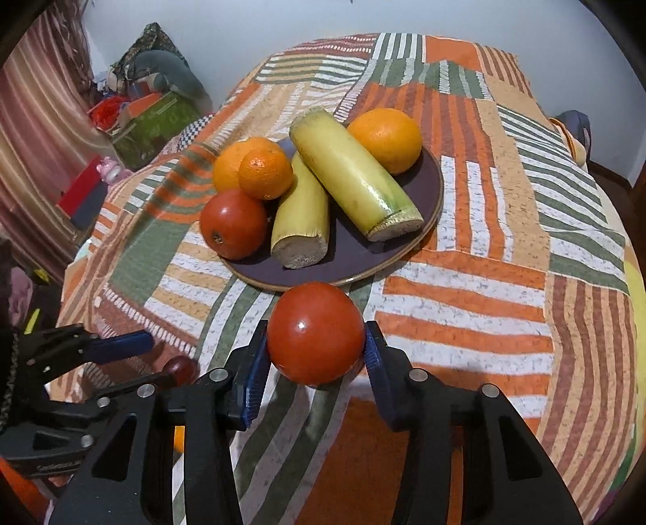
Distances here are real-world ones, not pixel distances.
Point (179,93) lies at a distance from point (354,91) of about 141.2 centimetres.
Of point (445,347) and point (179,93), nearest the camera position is point (445,347).
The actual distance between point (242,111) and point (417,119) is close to 25.5 centimetres.
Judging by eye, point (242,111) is 32.0 centimetres from the camera.
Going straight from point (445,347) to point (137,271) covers 28.2 centimetres.
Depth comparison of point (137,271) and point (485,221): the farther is point (137,271).
